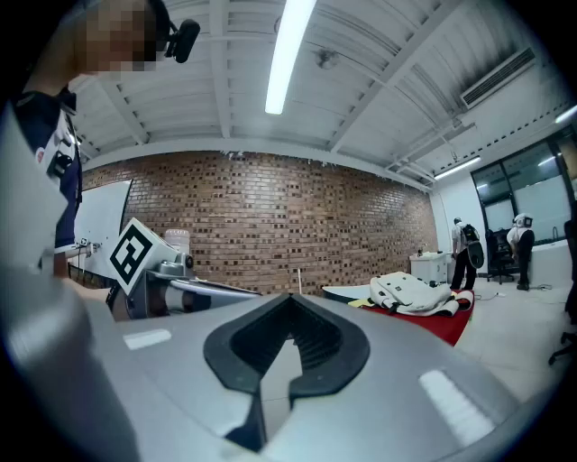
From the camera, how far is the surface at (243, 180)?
Roughly 1.616 meters
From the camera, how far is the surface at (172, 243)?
Roughly 1.047 meters
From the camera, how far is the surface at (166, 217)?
Roughly 1.283 meters
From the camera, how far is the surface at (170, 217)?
Roughly 1.301 meters
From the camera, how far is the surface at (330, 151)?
Roughly 2.083 meters
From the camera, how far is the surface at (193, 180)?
Roughly 1.445 meters
